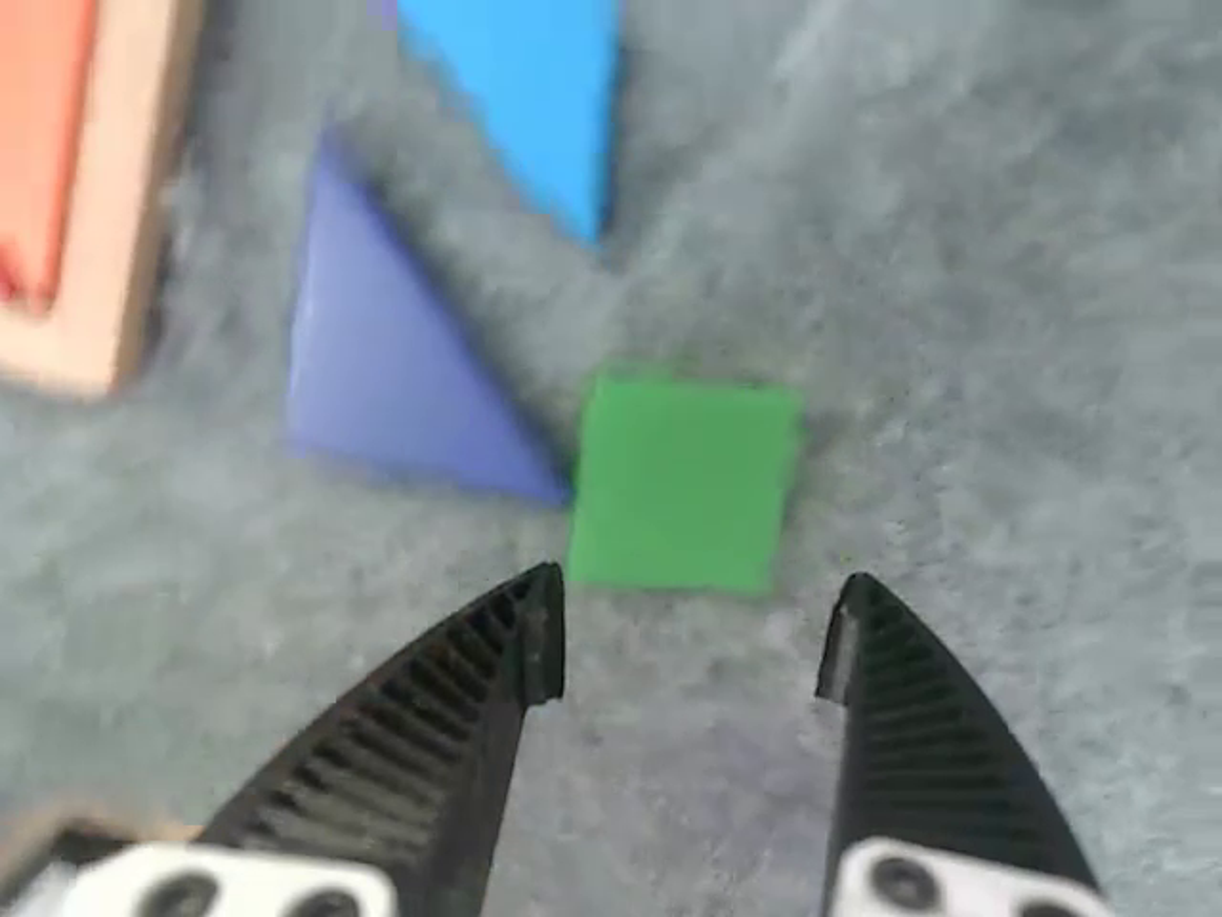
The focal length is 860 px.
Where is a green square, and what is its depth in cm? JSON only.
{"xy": [684, 478], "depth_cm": 14.1}
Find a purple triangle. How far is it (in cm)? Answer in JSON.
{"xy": [394, 363], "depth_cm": 13.5}
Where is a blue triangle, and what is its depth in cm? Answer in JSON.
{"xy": [524, 96], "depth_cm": 12.7}
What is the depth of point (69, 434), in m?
0.143
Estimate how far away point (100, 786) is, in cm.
16.4
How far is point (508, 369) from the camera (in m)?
0.146
